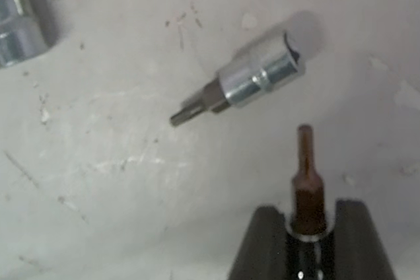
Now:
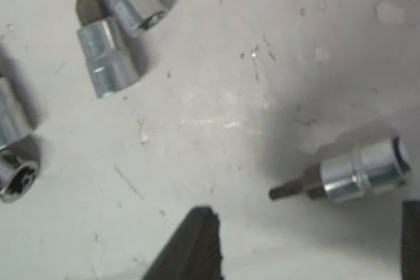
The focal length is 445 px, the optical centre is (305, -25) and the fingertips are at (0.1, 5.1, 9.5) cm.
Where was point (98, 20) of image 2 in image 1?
out of view
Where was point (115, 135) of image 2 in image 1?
[8, 115]
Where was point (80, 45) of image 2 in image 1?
out of view
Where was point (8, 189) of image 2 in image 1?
out of view
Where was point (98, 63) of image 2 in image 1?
[1, 28]
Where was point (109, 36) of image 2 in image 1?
[16, 0]
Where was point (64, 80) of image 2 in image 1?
out of view
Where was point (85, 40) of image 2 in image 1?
out of view
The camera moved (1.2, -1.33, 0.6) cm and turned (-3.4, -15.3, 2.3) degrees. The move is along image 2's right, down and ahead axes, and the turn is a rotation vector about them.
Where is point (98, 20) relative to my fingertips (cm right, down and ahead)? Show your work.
Match in image 1: out of view, so can't triangulate
Depth ≈ 11.2 cm
Right of the camera = (x − centre x) × depth / focal length = (98 − 305) × 11.2 / 445 = -5.2 cm
Down from the camera = (y − centre y) × depth / focal length = (20 − (-25)) × 11.2 / 445 = 1.1 cm
Offset = (right, down, depth) − fingertips = (-5.2, 1.1, 11.2) − (0.1, 5.1, 9.5) = (-5.3, -4.0, 1.7) cm
Is that point where the fingertips would close? no
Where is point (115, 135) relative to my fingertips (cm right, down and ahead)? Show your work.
Match in image 1: (8, 115)
Lens distortion: small
With the camera's turn undone = (8, 115) rotated by (3.4, 15.3, -2.3) degrees = (164, 79)
Disparity in y = 79 − 135 = -56 px
Pixels from centre = 79 − (-25) = 104 px
Depth = (focal length × move down − pixels from centre × move ahead) / disparity = (445 × (-1.33) − 104 × 0.6) / (-56) = (-591.85 − 62.4) / (-56) = -654.25 / (-56) = 11.7 cm
Right of the camera ≈ -5.0 cm
Down from the camera ≈ 3.9 cm
Offset = (right, down, depth) − fingertips = (-5.0, 3.9, 11.7) − (0.1, 5.1, 9.5) = (-5.1, -1.2, 2.2) cm
Is that point where the fingertips would close? no
